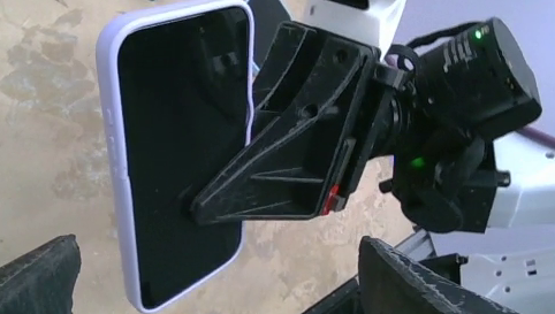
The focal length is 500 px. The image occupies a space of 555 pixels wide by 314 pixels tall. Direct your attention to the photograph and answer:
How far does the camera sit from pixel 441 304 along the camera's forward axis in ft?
0.307

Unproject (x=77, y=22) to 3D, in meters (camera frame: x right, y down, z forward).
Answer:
(-0.173, -0.116, 0.417)

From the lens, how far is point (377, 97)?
0.271m

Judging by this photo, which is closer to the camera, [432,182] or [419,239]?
[432,182]

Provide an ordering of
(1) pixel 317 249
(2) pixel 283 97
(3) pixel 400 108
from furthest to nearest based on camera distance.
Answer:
(1) pixel 317 249 → (3) pixel 400 108 → (2) pixel 283 97

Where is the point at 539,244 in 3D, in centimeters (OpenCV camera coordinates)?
(38.9, 13.1, 75.7)

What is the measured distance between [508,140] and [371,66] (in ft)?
0.544

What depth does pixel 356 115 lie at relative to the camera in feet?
0.896

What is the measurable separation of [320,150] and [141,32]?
0.127 m

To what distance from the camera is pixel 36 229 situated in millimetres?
332

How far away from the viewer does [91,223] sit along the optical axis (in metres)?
0.368

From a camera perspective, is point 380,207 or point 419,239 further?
point 419,239

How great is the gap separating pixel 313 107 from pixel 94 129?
0.719 feet

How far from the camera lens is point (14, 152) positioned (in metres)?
0.337

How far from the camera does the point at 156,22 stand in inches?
6.92

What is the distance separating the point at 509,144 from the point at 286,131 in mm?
202

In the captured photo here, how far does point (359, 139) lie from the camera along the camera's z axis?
0.915 ft

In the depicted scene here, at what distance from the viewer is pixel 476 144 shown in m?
0.338

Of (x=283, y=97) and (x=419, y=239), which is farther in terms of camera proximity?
(x=419, y=239)

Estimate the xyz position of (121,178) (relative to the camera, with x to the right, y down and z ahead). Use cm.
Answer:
(-6.2, 0.9, 19.4)

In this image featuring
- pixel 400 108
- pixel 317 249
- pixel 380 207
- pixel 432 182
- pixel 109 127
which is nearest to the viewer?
pixel 109 127

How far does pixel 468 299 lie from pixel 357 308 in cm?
51.1

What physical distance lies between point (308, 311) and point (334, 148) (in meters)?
0.324
